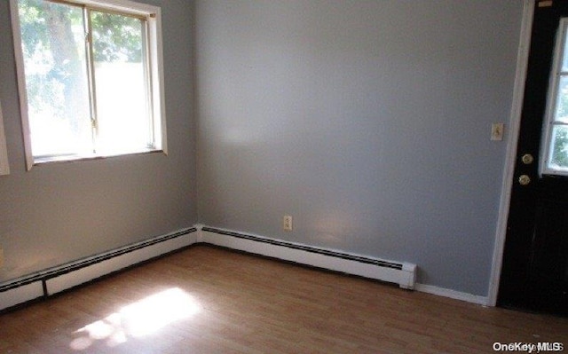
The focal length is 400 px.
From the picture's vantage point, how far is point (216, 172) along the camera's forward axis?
383cm

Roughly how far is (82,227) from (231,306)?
129 cm

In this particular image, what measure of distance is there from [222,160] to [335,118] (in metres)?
1.19

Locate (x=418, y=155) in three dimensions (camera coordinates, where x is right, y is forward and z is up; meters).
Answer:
(0.96, 2.88, 0.15)

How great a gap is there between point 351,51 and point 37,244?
103 inches

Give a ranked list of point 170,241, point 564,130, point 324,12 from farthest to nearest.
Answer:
point 170,241 → point 324,12 → point 564,130

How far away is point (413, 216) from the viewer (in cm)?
296

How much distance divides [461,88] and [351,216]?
1.23 m

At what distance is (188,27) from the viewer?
3.66 m

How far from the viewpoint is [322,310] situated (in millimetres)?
2662

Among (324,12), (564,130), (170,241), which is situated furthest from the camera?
(170,241)

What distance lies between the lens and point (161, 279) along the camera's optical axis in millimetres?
3125

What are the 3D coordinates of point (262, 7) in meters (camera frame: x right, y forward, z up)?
(-0.18, 3.33, 1.40)

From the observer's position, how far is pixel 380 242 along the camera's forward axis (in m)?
3.11

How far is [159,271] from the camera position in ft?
10.8

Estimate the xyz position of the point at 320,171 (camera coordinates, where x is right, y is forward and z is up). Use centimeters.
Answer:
(30, 327, 4)

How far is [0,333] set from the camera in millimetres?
2336

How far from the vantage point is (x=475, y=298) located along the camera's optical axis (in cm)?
280

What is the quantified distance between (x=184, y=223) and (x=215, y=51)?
64.0 inches

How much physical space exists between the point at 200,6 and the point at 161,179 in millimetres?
1598

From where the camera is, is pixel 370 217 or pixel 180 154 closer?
pixel 370 217

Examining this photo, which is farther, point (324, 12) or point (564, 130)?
point (324, 12)
